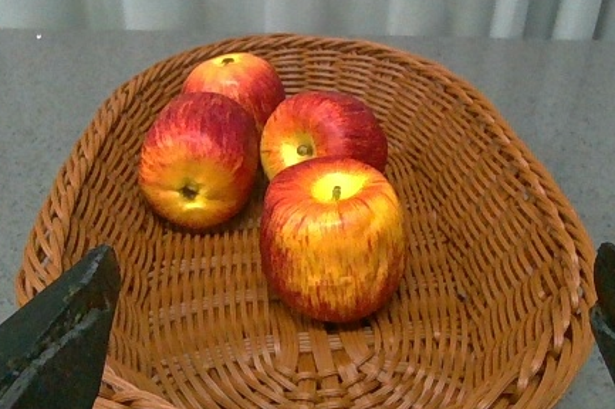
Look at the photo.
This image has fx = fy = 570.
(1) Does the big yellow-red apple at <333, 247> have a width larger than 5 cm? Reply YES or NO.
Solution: YES
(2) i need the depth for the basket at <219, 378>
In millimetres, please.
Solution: about 237 mm
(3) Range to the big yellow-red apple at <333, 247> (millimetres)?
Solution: about 238 mm
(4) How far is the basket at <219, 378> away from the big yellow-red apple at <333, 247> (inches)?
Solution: about 2.9 in
